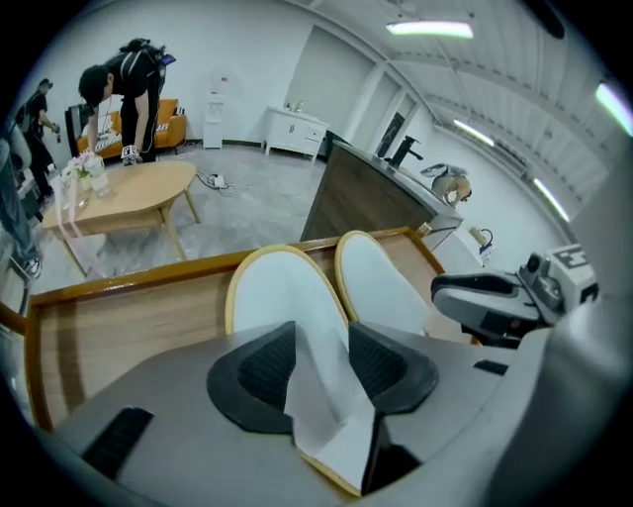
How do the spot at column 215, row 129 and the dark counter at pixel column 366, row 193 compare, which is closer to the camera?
Going with the dark counter at pixel column 366, row 193.
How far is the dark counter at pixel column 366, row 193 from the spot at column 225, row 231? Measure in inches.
Straight line: 38.2 in.
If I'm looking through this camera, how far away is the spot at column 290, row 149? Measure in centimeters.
About 227.1 cm from the camera.
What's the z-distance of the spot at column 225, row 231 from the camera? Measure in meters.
The spot at column 225, row 231 sits about 0.956 m away.
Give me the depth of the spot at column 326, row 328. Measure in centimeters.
I'd say 11.1 cm.
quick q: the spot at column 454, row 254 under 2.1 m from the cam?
yes
